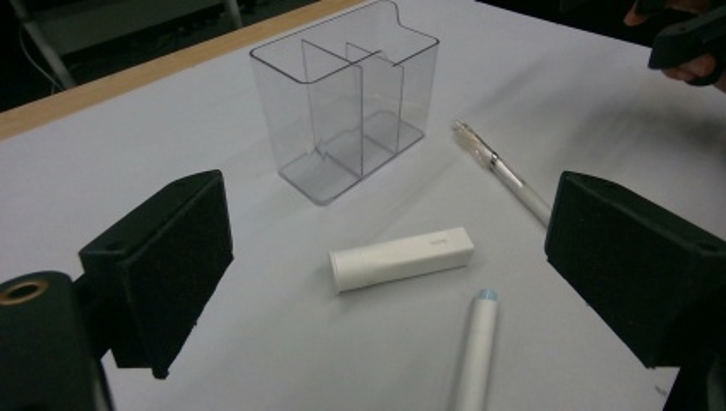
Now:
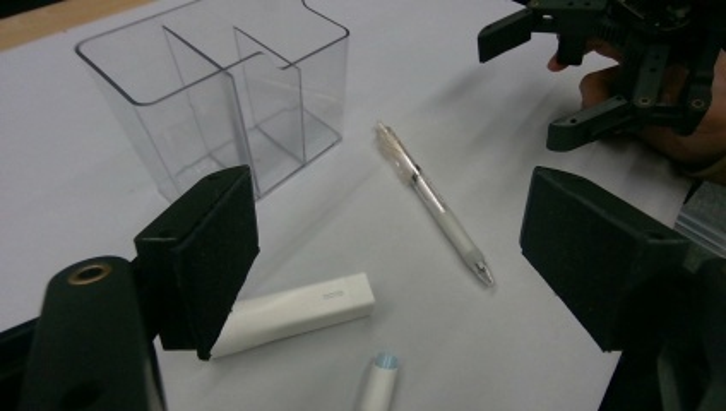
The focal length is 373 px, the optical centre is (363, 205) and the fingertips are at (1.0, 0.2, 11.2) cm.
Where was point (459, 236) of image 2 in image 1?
[539, 205]
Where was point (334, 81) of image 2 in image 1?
[423, 86]
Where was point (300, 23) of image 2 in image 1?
[397, 37]
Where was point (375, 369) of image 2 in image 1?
[479, 300]
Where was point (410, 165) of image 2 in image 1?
[488, 152]
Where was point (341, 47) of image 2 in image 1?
[433, 53]
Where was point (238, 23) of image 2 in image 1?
[350, 39]
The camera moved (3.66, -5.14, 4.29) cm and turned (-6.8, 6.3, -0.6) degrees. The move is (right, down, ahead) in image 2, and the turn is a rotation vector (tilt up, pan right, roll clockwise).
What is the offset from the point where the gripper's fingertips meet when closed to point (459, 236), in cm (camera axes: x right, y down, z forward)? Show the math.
In image 1: (539, 205)
Lens distortion: small
Corrected for the turn = (539, 205) rotated by (6.8, -6.3, 0.6) degrees = (492, 163)
Shift in y = 163 − 236 = -73 px
Pixels from centre = 163 − 205 = -42 px
Depth = (focal length × move down − pixels from centre × move ahead) / shift = (373 × (-5.14) − (-42) × 4.29) / (-73) = (-1917.22 − (-180.18)) / (-73) = -1737.04 / (-73) = 23.8 cm
Right of the camera = (x − centre x) × depth / focal length = (459 − 363) × 23.8 / 373 = 6.1 cm
Down from the camera = (y − centre y) × depth / focal length = (236 − 205) × 23.8 / 373 = 2.0 cm
Offset = (right, down, depth) − fingertips = (6.1, 2.0, 23.8) − (1.0, 0.2, 11.2) = (5.1, 1.8, 12.6) cm
Between the fingers? no
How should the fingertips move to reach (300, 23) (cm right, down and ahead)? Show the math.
In image 1: (397, 37)
Lens distortion: small
Corrected for the turn = (397, 37) rotated by (6.8, -6.3, 0.6) degrees = (359, -18)
Shift in x = 359 − 300 = 59 px
Pixels from centre = 359 − 363 = -4 px
Depth = (focal length × move right − pixels from centre × move ahead) / shift = (373 × 3.66 − (-4) × 4.29) / 59 = (1365.18 − (-17.16)) / 59 = 1382.34 / 59 = 23.4 cm
Right of the camera ≈ -4.0 cm
Down from the camera ≈ -11.6 cm
Offset = (right, down, depth) − fingertips = (-4.0, -11.6, 23.4) − (1.0, 0.2, 11.2) = (-5.0, -11.8, 12.2) cm
Between the fingers? no
